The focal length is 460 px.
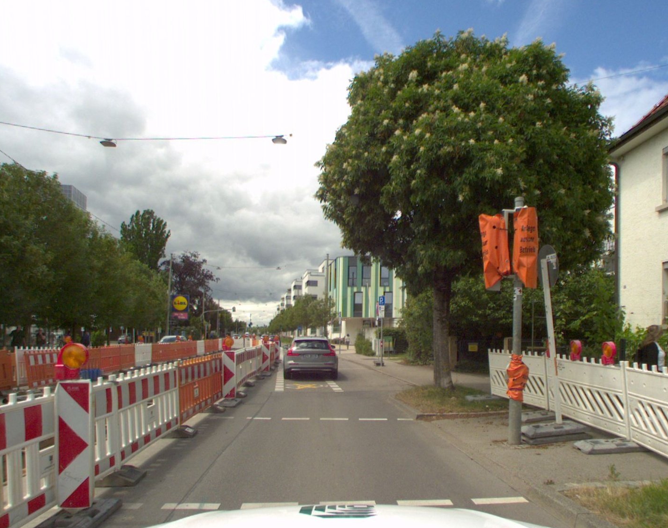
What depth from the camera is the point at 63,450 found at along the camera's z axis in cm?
359

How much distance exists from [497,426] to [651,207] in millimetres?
10057

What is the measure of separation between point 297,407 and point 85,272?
21.8 meters

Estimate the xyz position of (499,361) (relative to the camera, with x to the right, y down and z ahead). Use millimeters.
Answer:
(3444, 2008, 9341)

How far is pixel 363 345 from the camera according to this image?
32813 millimetres

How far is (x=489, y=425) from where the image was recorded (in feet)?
23.3

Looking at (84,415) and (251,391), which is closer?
(84,415)

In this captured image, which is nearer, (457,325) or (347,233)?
(347,233)

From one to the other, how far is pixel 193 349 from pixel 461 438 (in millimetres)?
25717

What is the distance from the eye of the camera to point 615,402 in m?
5.71

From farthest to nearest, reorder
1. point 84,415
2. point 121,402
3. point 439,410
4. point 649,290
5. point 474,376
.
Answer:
point 474,376 → point 649,290 → point 439,410 → point 121,402 → point 84,415

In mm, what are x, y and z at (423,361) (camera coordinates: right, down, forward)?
(4295, 4602, 21404)

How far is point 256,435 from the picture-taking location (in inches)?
264

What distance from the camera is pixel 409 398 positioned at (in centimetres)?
953

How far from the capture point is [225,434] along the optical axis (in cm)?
670

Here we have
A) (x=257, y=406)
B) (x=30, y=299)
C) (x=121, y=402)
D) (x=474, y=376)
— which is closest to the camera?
(x=121, y=402)

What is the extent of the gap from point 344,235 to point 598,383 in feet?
23.0

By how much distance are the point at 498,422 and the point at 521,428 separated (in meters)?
1.07

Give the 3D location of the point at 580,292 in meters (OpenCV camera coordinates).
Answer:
(9.67, 1.16, 18.02)

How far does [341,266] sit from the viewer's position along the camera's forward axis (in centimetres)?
5932

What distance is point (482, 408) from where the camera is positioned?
27.4 ft

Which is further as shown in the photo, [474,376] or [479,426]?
[474,376]

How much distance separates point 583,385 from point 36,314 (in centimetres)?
2887
